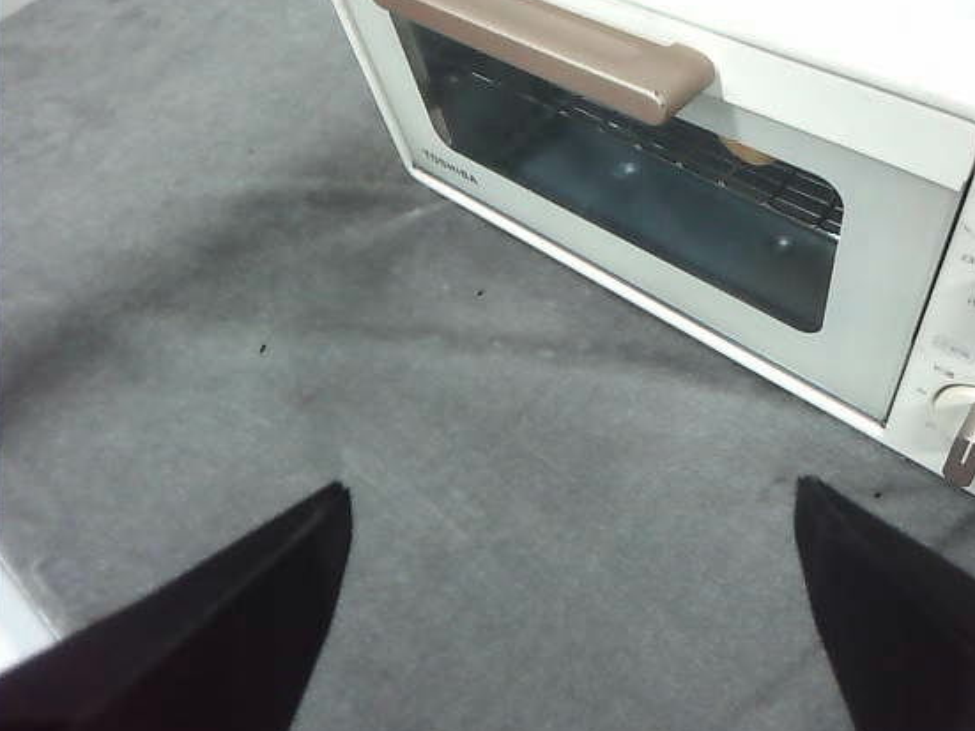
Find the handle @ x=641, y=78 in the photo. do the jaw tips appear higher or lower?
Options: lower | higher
lower
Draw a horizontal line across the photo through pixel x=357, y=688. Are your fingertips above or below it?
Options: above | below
above
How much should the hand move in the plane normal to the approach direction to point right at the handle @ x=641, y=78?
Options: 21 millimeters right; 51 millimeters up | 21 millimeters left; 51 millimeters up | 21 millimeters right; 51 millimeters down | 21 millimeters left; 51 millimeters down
21 millimeters right; 51 millimeters up
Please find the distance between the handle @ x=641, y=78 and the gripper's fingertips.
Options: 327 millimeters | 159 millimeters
159 millimeters
